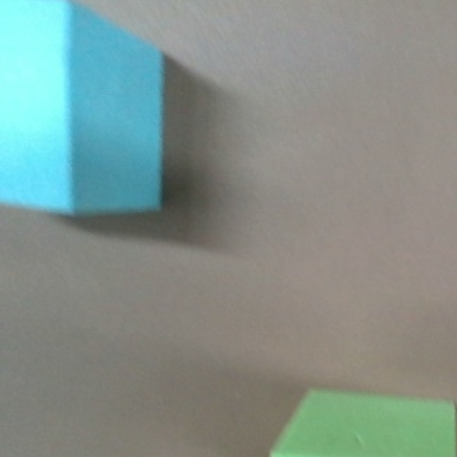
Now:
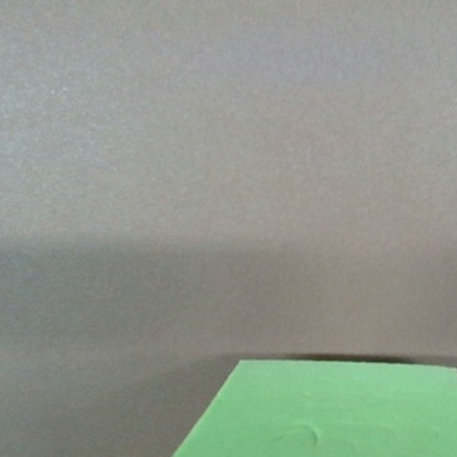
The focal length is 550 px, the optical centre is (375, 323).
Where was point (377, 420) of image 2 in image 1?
moved
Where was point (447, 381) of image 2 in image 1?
moved
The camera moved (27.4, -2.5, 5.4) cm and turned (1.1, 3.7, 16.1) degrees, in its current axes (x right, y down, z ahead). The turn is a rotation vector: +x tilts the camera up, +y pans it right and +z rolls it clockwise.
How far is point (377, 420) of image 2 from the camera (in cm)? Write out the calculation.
Match in image 1: it moved, so can't triangulate
Depth by eye: about 12.0 cm
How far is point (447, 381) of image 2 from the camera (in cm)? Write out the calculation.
Match in image 1: it moved, so can't triangulate
Depth by eye: about 14.6 cm
